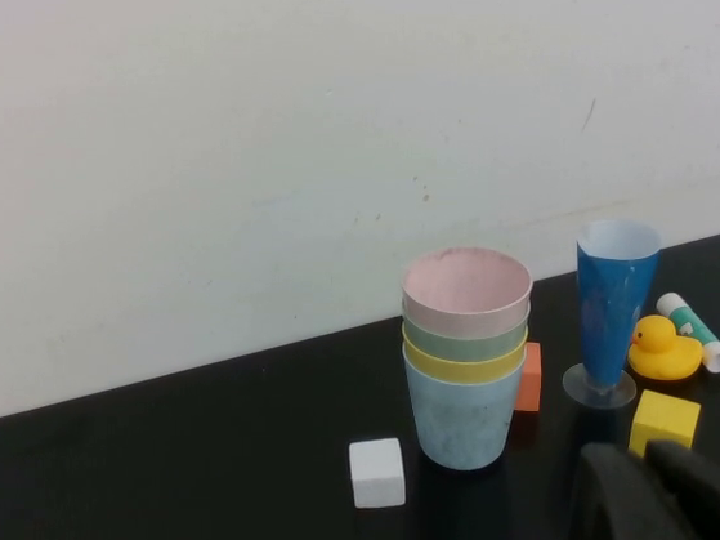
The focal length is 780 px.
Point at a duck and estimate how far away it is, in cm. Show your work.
Location: (661, 356)
Edge pixels: (658, 379), (673, 324)
Size in the image = √((673 - 658)² + (379 - 324)²) = 57 px
True size ≈ 4.5 cm
Depth = focal length × true size / size in the image = 780 × 4.5 / 57 = 61.6 cm
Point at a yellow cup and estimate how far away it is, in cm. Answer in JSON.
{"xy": [466, 373], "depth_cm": 48.3}
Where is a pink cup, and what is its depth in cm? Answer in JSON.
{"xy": [469, 293], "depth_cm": 52.3}
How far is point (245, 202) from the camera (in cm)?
61.1
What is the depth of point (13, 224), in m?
0.564
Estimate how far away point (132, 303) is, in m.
0.628
